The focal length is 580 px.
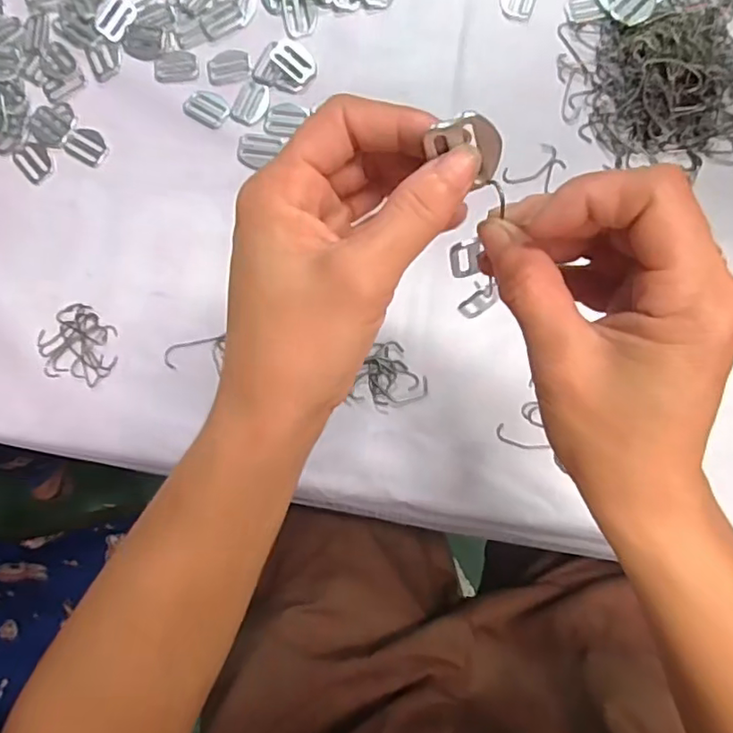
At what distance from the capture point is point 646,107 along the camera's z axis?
38.2 cm

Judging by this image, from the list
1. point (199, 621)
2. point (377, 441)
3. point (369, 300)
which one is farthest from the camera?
point (377, 441)

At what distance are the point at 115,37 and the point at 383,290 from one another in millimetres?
384

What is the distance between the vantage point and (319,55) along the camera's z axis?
0.422 meters

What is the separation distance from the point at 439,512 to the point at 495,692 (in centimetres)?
14.7

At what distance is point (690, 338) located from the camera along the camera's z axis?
0.170 metres

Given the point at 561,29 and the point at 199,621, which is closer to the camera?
the point at 199,621

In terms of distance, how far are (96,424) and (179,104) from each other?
0.234m

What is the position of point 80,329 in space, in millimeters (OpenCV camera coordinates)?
(-198, -25, 403)

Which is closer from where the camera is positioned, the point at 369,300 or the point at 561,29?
the point at 369,300

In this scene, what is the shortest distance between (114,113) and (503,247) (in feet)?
1.157

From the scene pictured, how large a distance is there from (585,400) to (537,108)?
293mm

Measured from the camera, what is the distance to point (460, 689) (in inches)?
16.07

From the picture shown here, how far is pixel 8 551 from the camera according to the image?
0.648 m

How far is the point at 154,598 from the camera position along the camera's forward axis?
0.747ft

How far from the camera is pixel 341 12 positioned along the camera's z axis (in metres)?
0.426

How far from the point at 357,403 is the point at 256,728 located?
0.718 feet

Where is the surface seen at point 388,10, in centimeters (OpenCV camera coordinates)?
(1.6, -25.9, 42.6)

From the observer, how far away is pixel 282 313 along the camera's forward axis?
0.604 feet

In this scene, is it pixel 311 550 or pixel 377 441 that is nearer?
pixel 377 441

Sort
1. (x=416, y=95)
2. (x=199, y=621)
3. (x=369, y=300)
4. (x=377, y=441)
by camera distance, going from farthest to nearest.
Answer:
(x=416, y=95) > (x=377, y=441) > (x=199, y=621) > (x=369, y=300)

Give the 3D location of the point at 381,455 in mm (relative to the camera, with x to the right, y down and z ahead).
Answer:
(9, 57, 375)

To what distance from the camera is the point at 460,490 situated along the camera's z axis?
36.9cm
